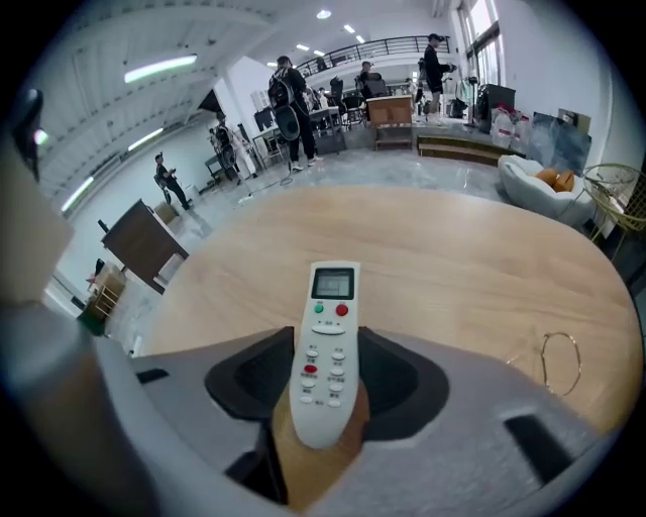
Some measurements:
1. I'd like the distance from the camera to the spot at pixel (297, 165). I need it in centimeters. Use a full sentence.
From the lens, the spot at pixel (297, 165) is about 218.2 cm away.
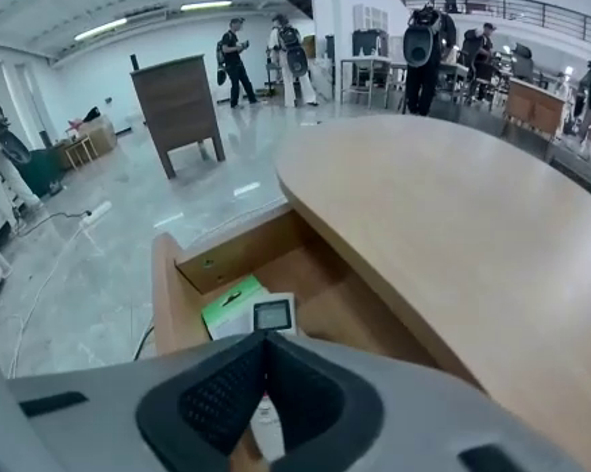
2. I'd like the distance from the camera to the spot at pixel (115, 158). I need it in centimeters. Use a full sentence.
From the lens, the spot at pixel (115, 158) is about 203.3 cm away.
